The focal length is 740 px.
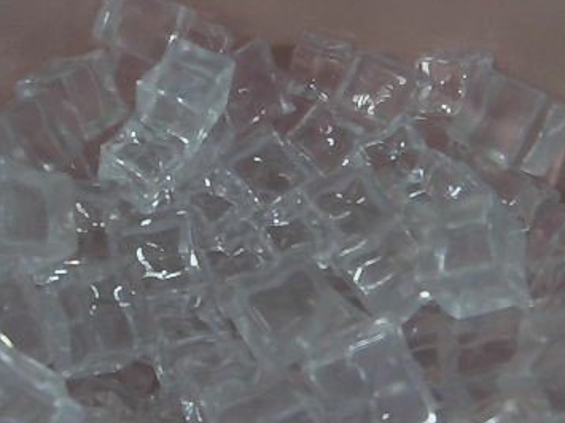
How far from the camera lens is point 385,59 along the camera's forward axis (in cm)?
23.9

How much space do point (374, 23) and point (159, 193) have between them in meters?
0.09

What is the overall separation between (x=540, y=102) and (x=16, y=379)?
0.16 metres

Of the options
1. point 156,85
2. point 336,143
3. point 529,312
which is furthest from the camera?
point 336,143

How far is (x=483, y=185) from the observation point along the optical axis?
0.20m

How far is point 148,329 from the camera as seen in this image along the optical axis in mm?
185

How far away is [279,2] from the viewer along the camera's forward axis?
0.24m

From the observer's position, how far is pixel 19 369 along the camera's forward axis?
0.12 meters

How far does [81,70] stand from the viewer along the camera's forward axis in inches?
8.48

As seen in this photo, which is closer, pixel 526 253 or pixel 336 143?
pixel 526 253

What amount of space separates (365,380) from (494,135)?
0.09 meters

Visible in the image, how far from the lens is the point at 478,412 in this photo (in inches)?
6.40

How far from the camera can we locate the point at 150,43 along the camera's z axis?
22.2cm

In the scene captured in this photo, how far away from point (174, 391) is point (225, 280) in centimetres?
3.4

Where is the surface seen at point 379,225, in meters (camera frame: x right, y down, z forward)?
(0.026, 0.004, 0.204)

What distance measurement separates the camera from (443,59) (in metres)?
0.23

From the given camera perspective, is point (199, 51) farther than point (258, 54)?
No

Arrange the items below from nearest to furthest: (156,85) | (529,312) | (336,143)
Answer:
(529,312) < (156,85) < (336,143)

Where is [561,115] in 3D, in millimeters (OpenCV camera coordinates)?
(76, -26, 207)

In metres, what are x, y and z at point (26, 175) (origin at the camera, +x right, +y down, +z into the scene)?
(-0.063, -0.009, 0.178)

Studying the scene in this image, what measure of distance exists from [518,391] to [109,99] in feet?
0.45

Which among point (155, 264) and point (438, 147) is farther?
point (438, 147)

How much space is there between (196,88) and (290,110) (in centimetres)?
3.9
